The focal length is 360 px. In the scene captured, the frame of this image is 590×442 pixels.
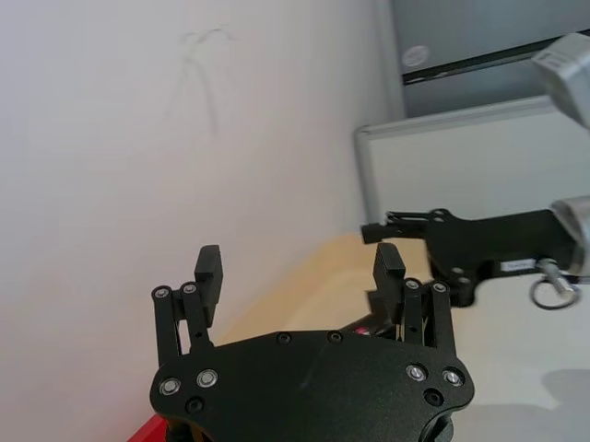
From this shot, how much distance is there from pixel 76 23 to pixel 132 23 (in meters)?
0.066

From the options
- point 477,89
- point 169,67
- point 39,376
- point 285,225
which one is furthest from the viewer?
point 477,89

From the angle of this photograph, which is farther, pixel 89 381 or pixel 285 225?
pixel 285 225

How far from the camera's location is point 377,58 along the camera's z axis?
3.471 ft

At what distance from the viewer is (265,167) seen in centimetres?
63.6

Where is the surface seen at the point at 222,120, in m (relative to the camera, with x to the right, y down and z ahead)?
(-0.106, -0.151, 0.535)

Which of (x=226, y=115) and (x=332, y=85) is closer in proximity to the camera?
(x=226, y=115)

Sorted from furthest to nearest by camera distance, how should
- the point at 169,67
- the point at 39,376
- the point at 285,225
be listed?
the point at 285,225 → the point at 169,67 → the point at 39,376

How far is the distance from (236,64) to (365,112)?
1.723 feet

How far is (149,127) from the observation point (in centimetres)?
42.6

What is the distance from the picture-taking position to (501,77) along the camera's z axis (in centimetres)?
96.8

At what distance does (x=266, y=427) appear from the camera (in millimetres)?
96

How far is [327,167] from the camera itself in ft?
2.716

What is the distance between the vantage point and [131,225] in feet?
1.365

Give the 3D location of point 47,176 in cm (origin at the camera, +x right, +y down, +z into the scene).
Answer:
(-22.6, -4.3, 33.0)

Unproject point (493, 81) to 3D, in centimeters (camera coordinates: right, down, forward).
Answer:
(54.5, -38.6, 98.1)

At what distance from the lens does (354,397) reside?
103 mm

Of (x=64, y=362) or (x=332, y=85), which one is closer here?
(x=64, y=362)

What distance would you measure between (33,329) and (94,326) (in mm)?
60

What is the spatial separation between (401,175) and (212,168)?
493 mm

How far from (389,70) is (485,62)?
0.856ft

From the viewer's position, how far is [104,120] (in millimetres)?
375

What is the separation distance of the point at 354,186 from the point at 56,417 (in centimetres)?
77.8
